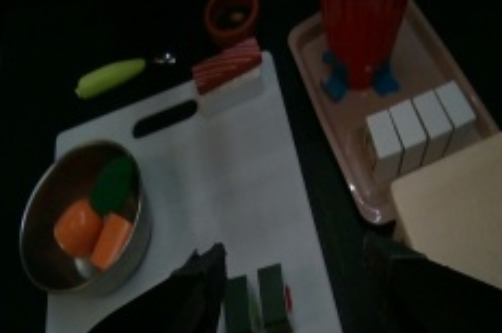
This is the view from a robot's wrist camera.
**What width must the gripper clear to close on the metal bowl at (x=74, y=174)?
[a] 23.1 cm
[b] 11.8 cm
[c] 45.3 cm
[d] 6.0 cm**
[b]

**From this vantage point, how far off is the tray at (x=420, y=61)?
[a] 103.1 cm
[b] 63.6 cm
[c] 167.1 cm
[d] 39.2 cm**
[d]

